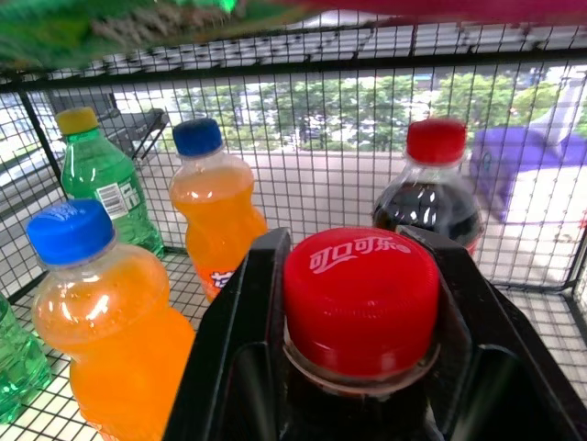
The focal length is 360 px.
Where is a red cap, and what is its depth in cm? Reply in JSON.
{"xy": [359, 298], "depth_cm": 6.5}
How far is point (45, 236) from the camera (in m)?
0.137
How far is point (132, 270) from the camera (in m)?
0.159
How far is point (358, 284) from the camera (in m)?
0.068
